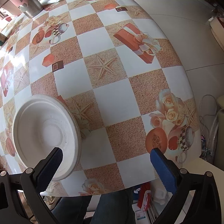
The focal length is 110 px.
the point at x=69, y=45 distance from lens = 6.6 inches
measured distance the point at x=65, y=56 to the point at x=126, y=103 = 5.7 inches
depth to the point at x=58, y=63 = 6.6 inches
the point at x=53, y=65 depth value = 6.6 inches
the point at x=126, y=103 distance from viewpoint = 6.5 inches
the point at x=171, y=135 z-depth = 6.3 inches
